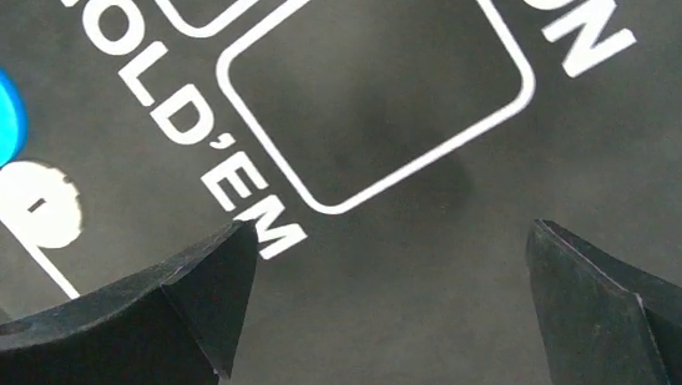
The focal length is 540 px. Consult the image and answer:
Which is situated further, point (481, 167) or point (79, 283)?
point (79, 283)

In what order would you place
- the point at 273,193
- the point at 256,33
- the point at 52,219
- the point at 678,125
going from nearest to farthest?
the point at 678,125, the point at 256,33, the point at 273,193, the point at 52,219

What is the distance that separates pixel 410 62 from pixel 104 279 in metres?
0.17

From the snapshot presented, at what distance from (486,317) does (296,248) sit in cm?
7.9

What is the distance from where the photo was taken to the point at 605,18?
15.4 cm

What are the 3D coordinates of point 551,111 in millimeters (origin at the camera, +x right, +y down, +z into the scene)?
(69, -26, 170)

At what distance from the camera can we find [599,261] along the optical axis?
0.338 ft

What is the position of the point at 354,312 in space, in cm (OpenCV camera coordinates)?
(0.6, 4.8, 22.3)

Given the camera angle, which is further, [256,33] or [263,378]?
[263,378]

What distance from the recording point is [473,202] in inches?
7.49

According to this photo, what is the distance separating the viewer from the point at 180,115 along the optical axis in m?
0.21

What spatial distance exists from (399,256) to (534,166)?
0.06 metres

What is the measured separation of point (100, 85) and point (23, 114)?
0.04m

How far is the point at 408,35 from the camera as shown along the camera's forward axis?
173mm

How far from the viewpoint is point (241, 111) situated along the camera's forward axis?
200 millimetres

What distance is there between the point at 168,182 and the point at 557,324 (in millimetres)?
158

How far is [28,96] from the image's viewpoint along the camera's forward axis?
0.22m

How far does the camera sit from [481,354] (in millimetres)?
216

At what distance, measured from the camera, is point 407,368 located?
0.747 ft

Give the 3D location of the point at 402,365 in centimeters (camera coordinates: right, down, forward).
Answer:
(2.6, 7.2, 22.8)

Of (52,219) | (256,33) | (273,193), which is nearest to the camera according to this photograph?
(256,33)

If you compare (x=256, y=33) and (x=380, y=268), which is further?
(x=380, y=268)

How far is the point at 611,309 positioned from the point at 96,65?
7.61 inches
